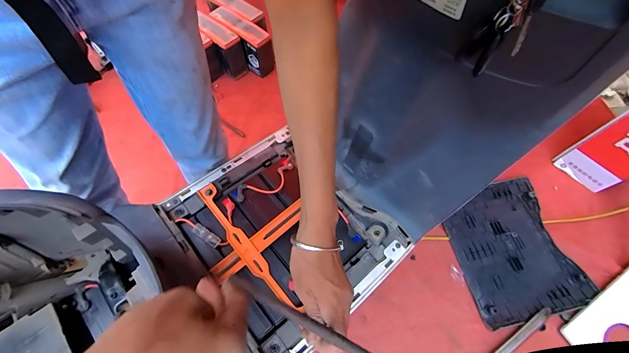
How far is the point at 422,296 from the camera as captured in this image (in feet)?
2.818

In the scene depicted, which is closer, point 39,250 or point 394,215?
point 39,250

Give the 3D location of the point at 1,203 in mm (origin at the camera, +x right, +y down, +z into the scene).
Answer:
(-287, 25, 266)

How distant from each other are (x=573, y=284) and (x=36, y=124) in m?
1.276

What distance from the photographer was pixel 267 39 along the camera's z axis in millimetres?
1123

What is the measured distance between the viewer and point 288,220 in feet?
1.946

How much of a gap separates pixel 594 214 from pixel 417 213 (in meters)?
0.792

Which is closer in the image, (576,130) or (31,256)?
(31,256)

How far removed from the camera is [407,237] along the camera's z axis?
1.955ft

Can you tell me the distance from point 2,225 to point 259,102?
0.931 meters

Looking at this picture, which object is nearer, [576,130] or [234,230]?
[234,230]

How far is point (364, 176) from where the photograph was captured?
59.2 cm

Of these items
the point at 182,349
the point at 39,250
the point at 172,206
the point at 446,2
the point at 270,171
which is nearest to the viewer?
the point at 182,349

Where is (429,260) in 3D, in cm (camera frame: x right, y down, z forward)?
(35.7, 25.9, 88.7)

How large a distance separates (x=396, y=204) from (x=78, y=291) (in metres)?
0.602

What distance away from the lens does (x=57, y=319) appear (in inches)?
17.66

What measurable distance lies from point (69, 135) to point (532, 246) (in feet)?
3.910

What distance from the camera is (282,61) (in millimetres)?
283

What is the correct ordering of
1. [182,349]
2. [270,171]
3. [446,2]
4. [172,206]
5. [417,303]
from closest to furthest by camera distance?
[182,349]
[446,2]
[172,206]
[270,171]
[417,303]

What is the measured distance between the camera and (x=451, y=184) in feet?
1.787

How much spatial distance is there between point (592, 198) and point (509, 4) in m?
1.070

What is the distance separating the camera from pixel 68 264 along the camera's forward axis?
0.517m

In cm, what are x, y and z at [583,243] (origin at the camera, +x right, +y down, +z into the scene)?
(85.5, 21.3, 90.9)
